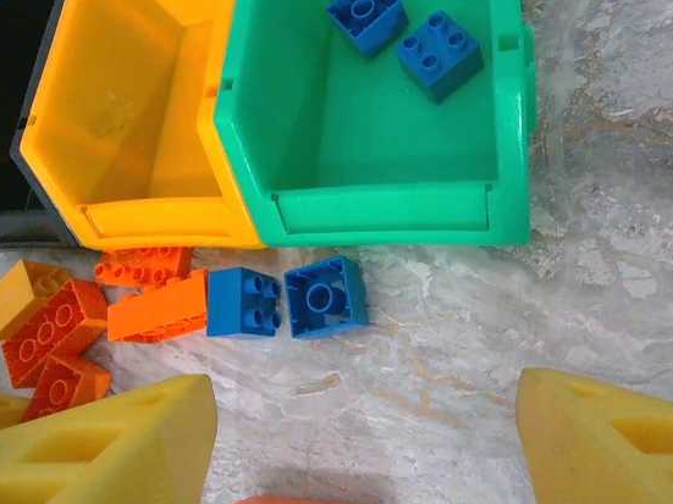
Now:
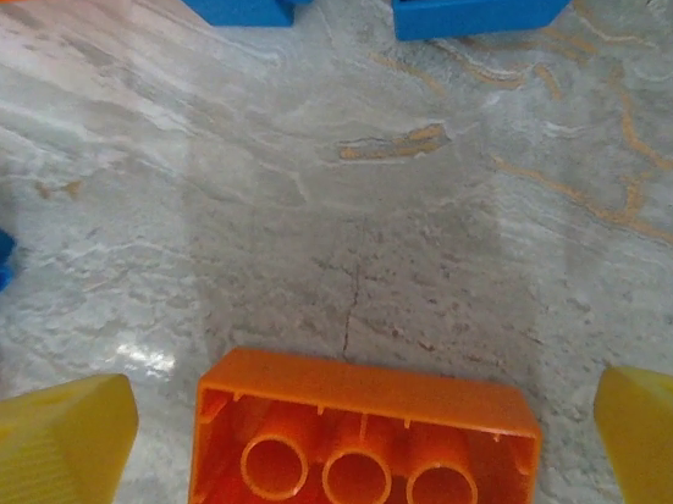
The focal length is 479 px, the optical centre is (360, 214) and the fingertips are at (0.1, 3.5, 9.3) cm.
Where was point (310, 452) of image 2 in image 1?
out of view
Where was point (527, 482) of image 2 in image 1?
out of view
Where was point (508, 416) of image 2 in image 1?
out of view
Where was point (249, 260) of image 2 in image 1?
[262, 449]
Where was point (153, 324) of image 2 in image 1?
[222, 487]
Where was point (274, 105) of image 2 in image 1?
[269, 372]
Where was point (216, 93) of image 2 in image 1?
[247, 369]
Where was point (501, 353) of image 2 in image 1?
[377, 490]
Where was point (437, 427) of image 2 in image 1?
out of view
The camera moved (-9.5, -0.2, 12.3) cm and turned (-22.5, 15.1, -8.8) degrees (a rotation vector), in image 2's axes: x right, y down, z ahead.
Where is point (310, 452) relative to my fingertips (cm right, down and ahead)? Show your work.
Match in image 1: out of view, so can't triangulate
Estimated depth ≈ 9.2 cm
Right of the camera = (x - centre x) × depth / focal length = (310 - 360) × 9.2 / 479 = -1.0 cm
Down from the camera = (y - centre y) × depth / focal length = (452 - 214) × 9.2 / 479 = 4.6 cm
From the fingertips = (right, down, depth) - fingertips = (-1.0, 4.6, 9.2) - (0.1, 3.5, 9.3) = (-1.1, 1.1, -0.1) cm
If I closed now, would that point be between the fingertips? yes
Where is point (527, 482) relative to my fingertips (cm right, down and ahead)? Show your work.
Match in image 1: out of view, so can't triangulate
Estimated depth ≈ 8.9 cm
Right of the camera = (x - centre x) × depth / focal length = (527 - 360) × 8.9 / 479 = 3.1 cm
Down from the camera = (y - centre y) × depth / focal length = (482 - 214) × 8.9 / 479 = 5.0 cm
From the fingertips = (right, down, depth) - fingertips = (3.1, 5.0, 8.9) - (0.1, 3.5, 9.3) = (3.0, 1.5, -0.4) cm
If I closed now, would that point be between the fingertips? maybe
